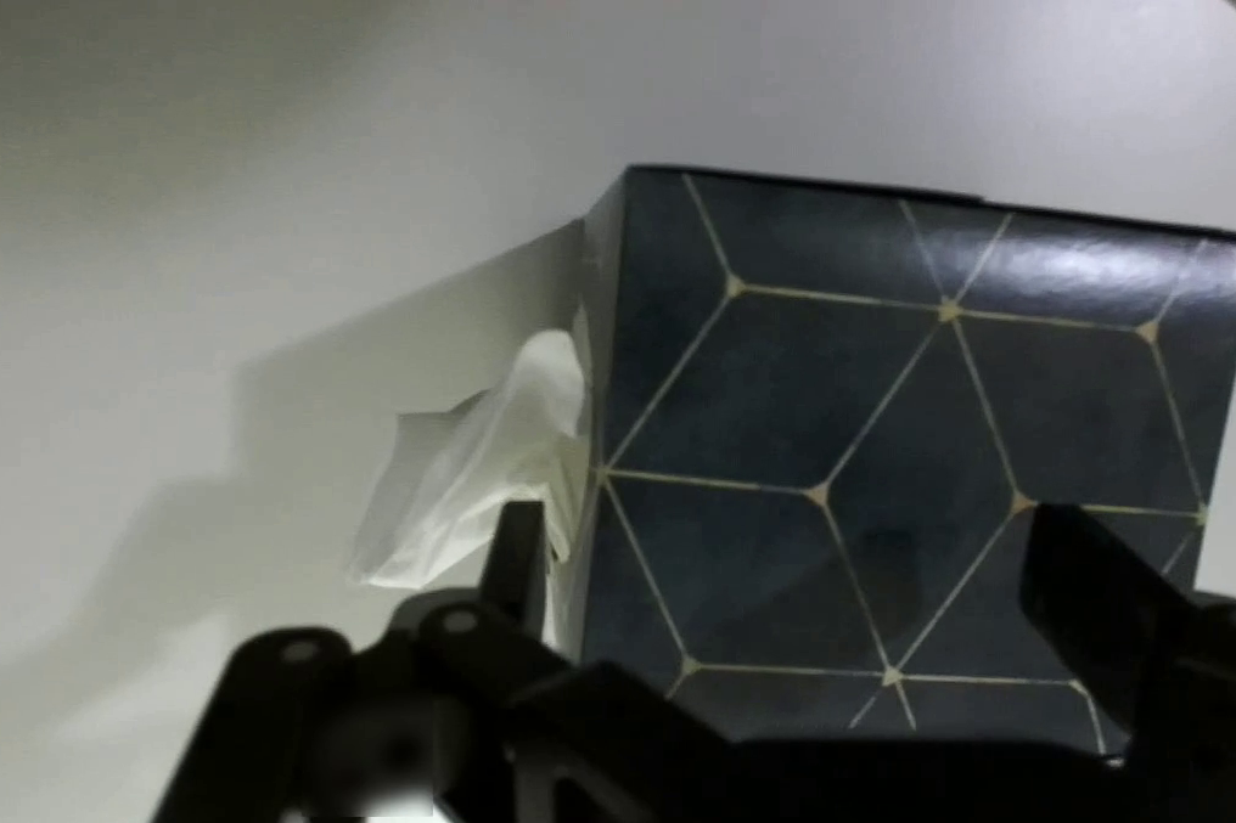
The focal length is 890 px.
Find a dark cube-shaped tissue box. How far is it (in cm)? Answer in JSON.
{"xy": [899, 362], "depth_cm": 16.9}
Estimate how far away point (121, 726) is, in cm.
27.6
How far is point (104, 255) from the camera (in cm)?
25.4
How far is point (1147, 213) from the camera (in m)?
0.291
